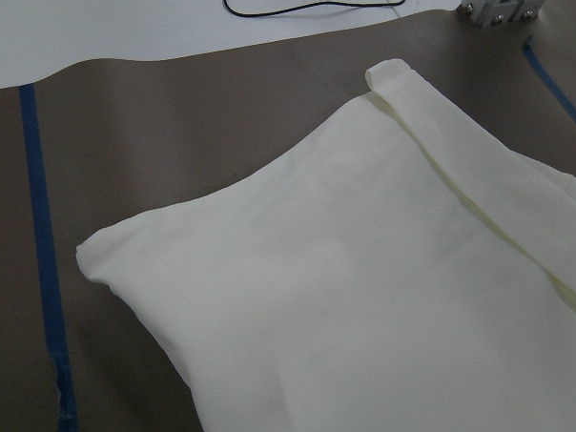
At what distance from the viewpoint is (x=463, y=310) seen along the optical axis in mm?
263

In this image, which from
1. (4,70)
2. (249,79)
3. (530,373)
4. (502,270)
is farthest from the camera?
(4,70)

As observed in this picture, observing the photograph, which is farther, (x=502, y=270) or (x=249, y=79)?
(x=249, y=79)

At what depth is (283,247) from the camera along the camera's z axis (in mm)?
273

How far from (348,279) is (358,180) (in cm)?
7.3

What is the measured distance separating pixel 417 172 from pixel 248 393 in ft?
0.60

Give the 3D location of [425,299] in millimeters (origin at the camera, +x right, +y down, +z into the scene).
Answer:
(82, 50, 264)

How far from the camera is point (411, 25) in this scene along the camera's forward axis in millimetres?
388

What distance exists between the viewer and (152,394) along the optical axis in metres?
0.23

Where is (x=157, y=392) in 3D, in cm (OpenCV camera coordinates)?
(-6.6, 9.0, 22.6)

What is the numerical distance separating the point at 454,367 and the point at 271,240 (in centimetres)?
12.6

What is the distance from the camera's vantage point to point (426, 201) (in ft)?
0.98

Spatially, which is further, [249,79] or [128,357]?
[249,79]

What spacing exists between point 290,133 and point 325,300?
12.5cm

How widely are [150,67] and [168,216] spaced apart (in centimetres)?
13.0

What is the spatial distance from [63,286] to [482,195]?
0.890 feet

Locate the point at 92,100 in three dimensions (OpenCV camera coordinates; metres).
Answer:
(-0.139, -0.082, 0.312)

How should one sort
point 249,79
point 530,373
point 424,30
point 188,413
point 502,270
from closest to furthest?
point 188,413, point 530,373, point 502,270, point 249,79, point 424,30

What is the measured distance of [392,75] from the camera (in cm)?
34.6

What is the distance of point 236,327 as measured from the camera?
9.69 inches

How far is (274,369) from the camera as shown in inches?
9.33

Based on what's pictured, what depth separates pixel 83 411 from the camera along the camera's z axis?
0.22 metres

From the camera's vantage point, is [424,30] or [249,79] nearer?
[249,79]
